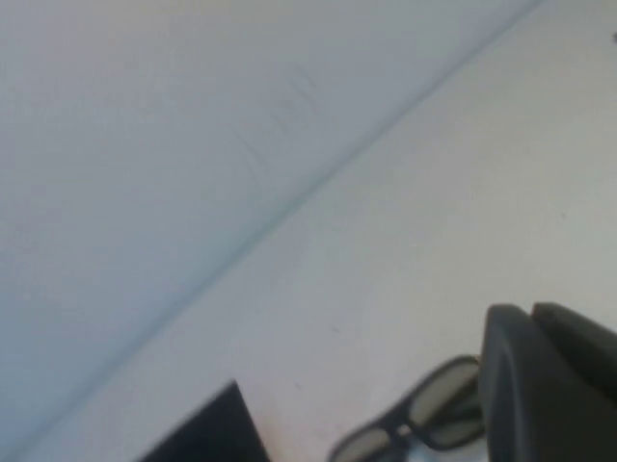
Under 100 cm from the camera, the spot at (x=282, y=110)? yes
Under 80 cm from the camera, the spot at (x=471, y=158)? yes
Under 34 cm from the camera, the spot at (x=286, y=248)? no
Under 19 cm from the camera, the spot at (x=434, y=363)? no
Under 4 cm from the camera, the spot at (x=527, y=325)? no
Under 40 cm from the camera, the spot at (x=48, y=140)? no
